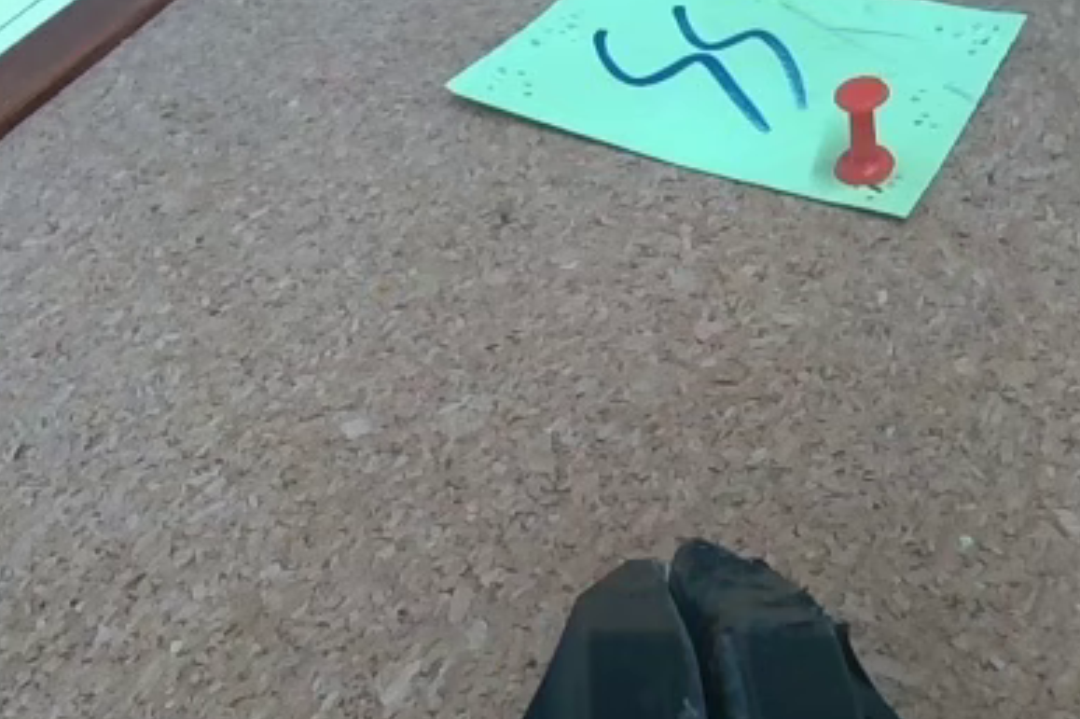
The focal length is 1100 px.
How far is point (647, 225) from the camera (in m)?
0.147
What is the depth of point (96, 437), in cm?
13.2
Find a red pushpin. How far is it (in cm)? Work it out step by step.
Pixel: (865, 124)
Edge pixels: (864, 76), (864, 186)
Span in the image = 186 − 76 = 110 px
Actual span ≈ 1.4 cm
Distance from the camera = focal length × actual span ÷ span in the image = 1100 × 1.4 ÷ 110 = 14.0 cm
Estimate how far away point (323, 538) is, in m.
0.118
